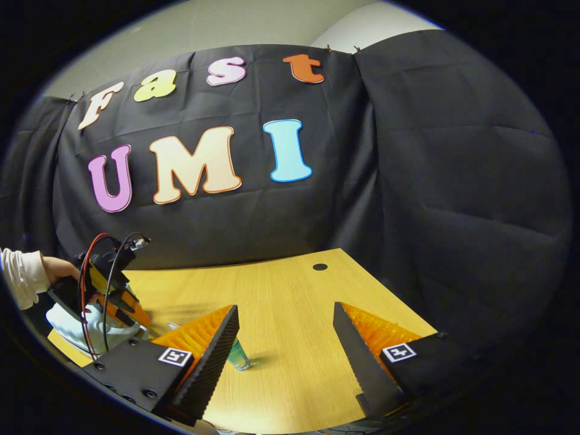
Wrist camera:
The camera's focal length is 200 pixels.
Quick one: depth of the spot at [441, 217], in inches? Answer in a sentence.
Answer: In camera coordinates, the spot at [441, 217] has a depth of 24.8 in.
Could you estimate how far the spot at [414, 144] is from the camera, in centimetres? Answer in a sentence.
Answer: Relative to the camera, the spot at [414, 144] sits at a depth of 71.0 cm.
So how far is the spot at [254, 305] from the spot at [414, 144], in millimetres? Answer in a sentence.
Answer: The Euclidean distance from the spot at [254, 305] to the spot at [414, 144] measures 982 mm.
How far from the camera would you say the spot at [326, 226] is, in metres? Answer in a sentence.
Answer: The camera sees the spot at [326, 226] at a depth of 0.852 m.
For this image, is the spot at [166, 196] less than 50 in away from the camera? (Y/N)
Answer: Y
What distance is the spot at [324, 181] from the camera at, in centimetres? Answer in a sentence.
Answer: The spot at [324, 181] appears at a camera distance of 81.5 cm.
